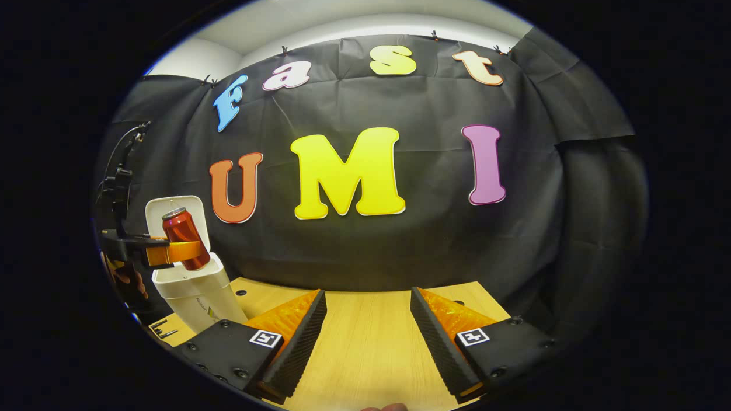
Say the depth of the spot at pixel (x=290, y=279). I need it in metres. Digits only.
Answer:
0.675
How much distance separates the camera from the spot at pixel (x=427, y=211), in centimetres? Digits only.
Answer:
56.2
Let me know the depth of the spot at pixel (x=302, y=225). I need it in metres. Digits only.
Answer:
0.608
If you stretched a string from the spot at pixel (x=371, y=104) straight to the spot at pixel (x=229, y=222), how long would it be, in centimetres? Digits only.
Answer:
76.3
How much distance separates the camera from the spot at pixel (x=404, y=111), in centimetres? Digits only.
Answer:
55.3
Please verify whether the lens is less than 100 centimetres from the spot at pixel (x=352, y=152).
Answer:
yes
